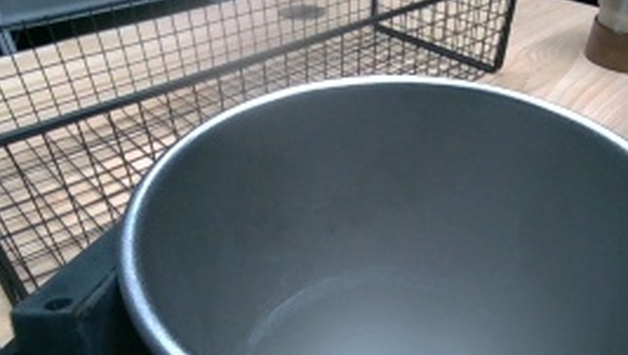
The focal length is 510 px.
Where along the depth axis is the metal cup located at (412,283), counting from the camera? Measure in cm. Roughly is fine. 12 cm
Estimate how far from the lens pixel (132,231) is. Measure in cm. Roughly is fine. 7 cm
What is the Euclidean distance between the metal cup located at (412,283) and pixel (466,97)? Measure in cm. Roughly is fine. 5 cm
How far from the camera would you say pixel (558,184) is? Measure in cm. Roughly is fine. 9 cm
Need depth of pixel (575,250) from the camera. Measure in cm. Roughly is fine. 9 cm
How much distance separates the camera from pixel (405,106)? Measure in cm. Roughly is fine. 10 cm
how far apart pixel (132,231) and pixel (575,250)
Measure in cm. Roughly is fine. 8 cm
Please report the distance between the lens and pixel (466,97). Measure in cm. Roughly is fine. 10 cm
